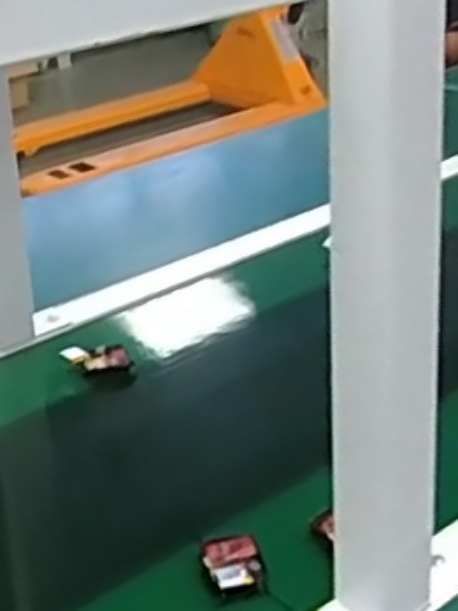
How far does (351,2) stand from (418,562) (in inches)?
12.45

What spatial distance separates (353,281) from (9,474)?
0.523 metres

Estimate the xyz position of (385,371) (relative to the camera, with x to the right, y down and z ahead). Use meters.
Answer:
(0.079, 0.032, 0.539)

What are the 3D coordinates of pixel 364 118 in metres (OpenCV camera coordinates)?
(0.065, -0.091, 0.488)

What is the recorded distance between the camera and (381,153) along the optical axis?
0.493 m

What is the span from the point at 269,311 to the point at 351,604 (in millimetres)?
335

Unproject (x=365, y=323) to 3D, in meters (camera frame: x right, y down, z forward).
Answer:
(0.069, 0.008, 0.534)

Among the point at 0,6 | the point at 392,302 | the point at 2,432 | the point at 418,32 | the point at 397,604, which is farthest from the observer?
the point at 2,432

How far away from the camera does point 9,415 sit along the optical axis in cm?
92.9

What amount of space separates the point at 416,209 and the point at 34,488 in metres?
0.556

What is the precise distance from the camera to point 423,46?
1.555 ft

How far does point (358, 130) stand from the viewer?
0.493 metres

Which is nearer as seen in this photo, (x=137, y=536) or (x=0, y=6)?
(x=0, y=6)

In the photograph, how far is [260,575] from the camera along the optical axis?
0.647m

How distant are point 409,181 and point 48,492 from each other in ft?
1.834

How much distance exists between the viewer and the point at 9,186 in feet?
2.731

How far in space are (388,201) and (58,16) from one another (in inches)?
7.76

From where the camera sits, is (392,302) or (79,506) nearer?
(392,302)

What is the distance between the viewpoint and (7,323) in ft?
2.896

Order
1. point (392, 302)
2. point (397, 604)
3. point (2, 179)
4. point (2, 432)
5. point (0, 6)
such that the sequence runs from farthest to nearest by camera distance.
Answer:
1. point (2, 432)
2. point (2, 179)
3. point (397, 604)
4. point (392, 302)
5. point (0, 6)

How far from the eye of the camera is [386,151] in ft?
1.613

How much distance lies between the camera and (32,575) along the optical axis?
0.965 m
